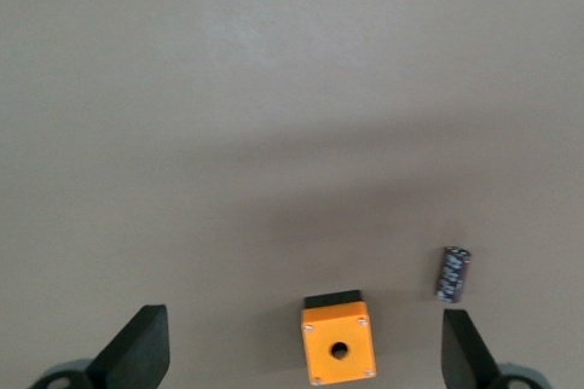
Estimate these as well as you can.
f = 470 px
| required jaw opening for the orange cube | 0.076 metres |
